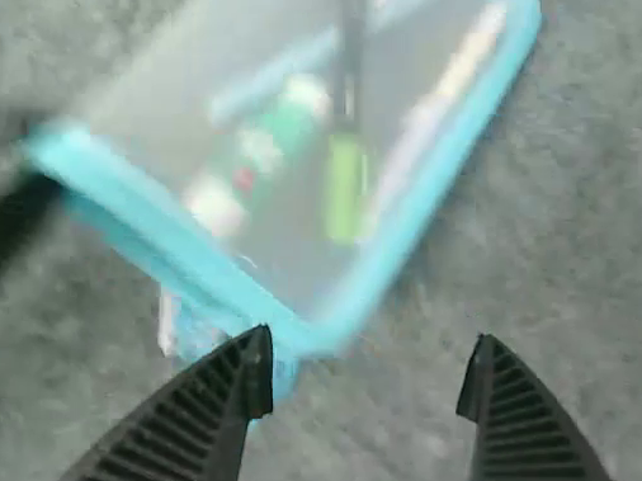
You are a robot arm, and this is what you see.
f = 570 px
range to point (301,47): 28.1 cm
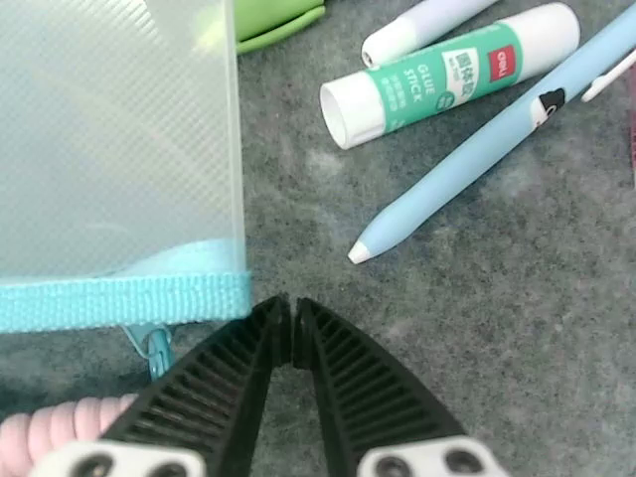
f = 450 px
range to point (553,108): 15.2 cm
